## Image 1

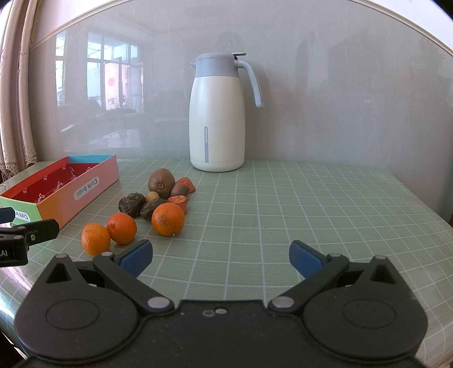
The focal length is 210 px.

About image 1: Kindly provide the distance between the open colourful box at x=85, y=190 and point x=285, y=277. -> 341mm
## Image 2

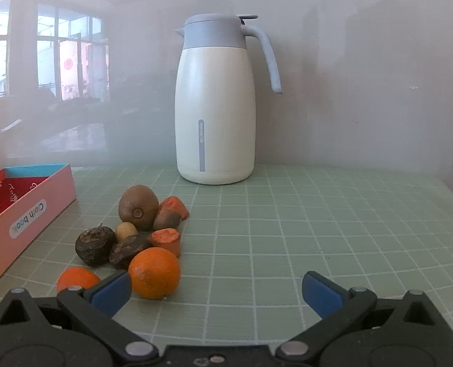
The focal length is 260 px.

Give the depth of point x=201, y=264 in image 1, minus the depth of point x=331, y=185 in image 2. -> -189mm
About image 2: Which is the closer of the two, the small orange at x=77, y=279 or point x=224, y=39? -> the small orange at x=77, y=279
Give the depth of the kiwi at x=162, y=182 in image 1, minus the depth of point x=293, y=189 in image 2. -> -63mm
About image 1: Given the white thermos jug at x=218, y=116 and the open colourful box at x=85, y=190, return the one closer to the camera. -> the open colourful box
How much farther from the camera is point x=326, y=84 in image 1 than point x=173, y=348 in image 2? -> 404mm
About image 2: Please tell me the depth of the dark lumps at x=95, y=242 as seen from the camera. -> 221mm
